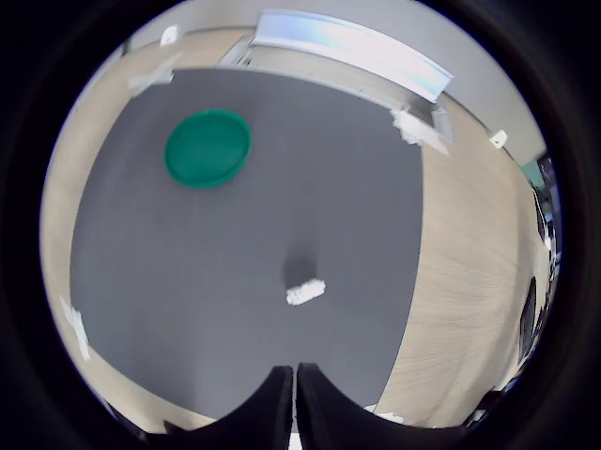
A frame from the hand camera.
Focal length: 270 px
- Is the surface at (377,122) farther from the camera than the terminal at (306,292)?
- yes
- Could you figure out which of the surface at (195,316) and the surface at (387,345) is farther away?
- That would be the surface at (387,345).
- What is the depth value of the surface at (366,262)?
- Somewhere near 23.3cm.
- Please tell me whether the surface at (369,222) or the surface at (152,231) is farther from the camera.
- The surface at (369,222).
- how far between the terminal at (306,292) and the surface at (197,65)
- 31.1cm or so.
- Depth estimate for the surface at (197,65), please.
- About 24.2cm.
- How much is the distance from the surface at (377,122) to the surface at (195,316)?
- 27.4cm
